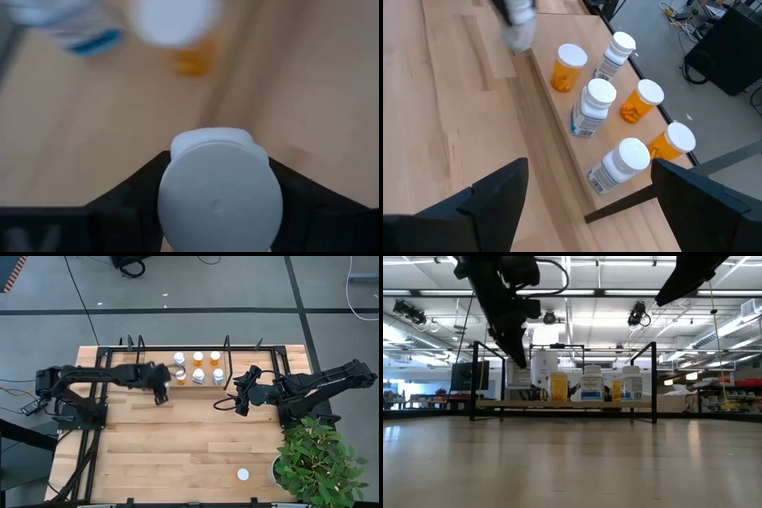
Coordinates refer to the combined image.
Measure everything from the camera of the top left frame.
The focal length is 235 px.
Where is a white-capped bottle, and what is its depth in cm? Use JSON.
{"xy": [219, 196], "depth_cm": 7.0}
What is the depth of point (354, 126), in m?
0.206
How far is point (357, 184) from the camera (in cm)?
20.0
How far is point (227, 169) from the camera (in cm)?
7.0
